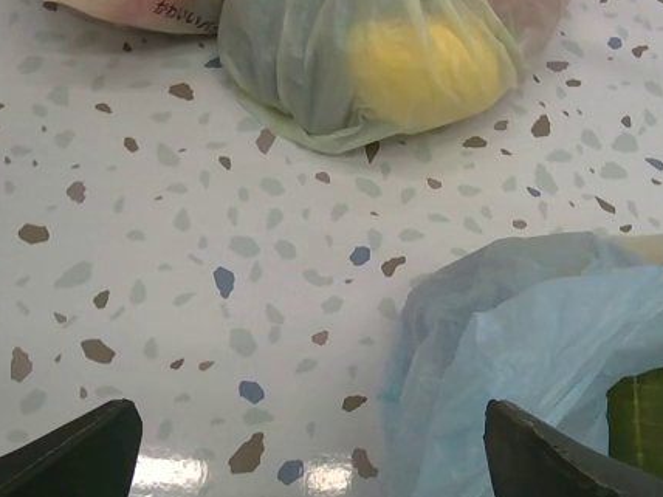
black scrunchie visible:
Nope
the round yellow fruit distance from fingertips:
28 centimetres
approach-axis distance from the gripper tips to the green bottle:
Not in this picture
